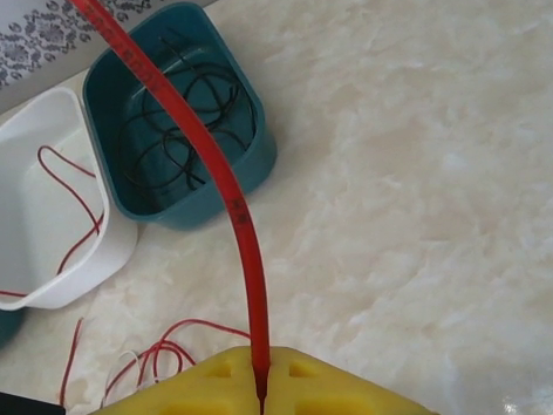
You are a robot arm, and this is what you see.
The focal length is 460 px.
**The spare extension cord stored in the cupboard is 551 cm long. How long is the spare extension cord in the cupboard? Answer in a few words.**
551 cm

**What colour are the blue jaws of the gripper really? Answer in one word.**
Yellow

**Distance from camera to the spot at pixel (248, 113) minus distance to the teal bin located at (255, 163): what is it? Measure in centimeters. A rough figure will do. Digits only.**
7

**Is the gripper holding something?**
Yes, it is.

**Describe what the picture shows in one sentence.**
A yellow gripper holds a thick red cable above a pale marble-patterned surface, with loose wires and white and teal bins holding red and dark wires nearby.

**Does the camera see the spot at pixel (53, 164) at a greater distance than the marble-patterned bench located at (441, 147)? Yes or no?**
Yes

**Kindly provide the distance between the marble-patterned bench located at (441, 147) and the white bin located at (118, 252). Measure in centimeters. A rough figure will do. Digits only.**
31

**Camera distance of the white bin located at (118, 252)? Measure in centimeters. A rough figure will do. Digits only.**
45

